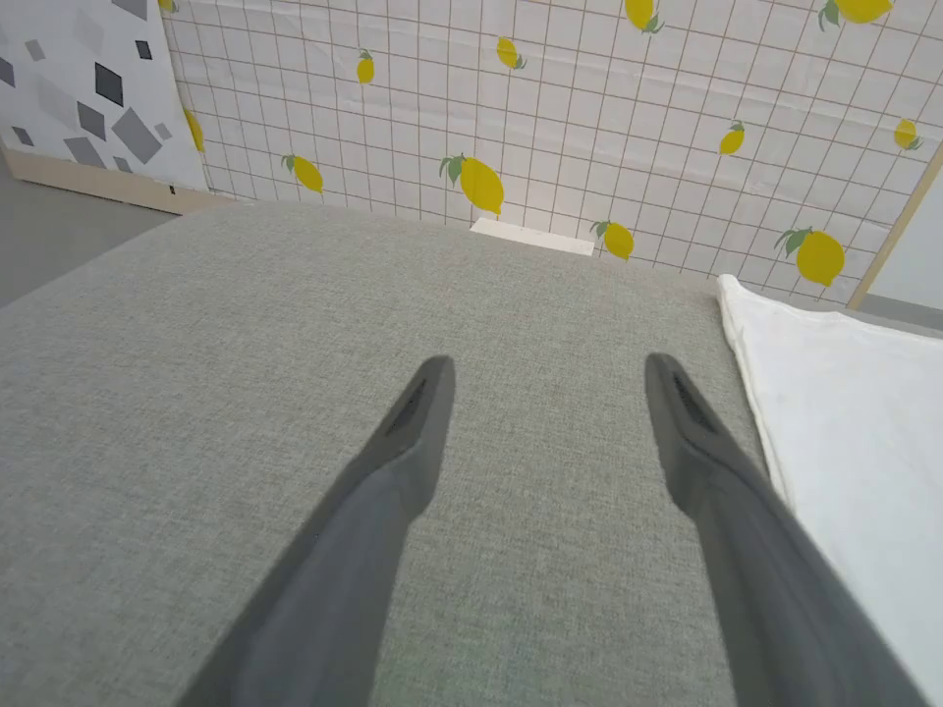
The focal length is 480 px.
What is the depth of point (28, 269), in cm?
85.9
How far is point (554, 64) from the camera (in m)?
0.731
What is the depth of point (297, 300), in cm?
27.5
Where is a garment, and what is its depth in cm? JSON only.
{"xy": [934, 462], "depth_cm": 22.1}
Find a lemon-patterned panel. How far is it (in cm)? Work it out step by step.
Position in the image: (591, 119)
Edge pixels: (206, 154), (936, 154)
Size in pixels = 936 − 206 = 730 px
True size ≈ 127.8 cm
Distance from the camera = focal length × true size ÷ size in pixels = 480 × 127.8 ÷ 730 = 84.0 cm
